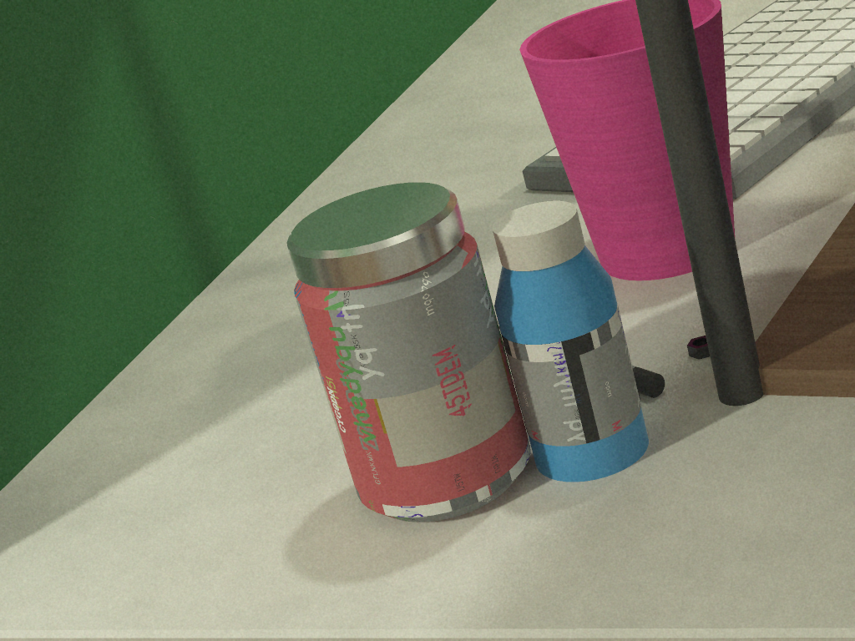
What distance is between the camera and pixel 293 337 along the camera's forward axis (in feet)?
2.555

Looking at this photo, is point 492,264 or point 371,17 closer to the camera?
point 492,264

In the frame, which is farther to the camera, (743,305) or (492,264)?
(492,264)

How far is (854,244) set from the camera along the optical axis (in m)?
0.685

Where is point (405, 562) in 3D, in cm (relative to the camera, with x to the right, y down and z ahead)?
(-0.8, 8.3, 57.0)

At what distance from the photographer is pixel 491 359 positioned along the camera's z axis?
0.576 metres

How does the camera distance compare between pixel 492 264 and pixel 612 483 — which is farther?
pixel 492 264

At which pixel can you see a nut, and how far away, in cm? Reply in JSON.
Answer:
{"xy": [698, 348], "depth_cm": 64.9}

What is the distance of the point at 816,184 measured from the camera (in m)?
0.785

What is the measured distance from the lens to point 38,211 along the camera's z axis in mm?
747

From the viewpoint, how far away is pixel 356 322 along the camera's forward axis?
55.4cm

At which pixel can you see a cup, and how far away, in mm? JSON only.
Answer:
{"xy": [623, 131], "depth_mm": 695}

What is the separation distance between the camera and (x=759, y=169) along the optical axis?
80.4cm

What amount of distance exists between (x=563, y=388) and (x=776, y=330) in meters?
0.106

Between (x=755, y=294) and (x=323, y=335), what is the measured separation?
21.6 cm

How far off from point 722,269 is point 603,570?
0.123m

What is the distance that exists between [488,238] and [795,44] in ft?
0.776

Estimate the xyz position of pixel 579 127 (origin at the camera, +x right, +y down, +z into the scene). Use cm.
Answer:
(6.5, -8.2, 70.3)

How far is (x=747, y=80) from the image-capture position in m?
0.900
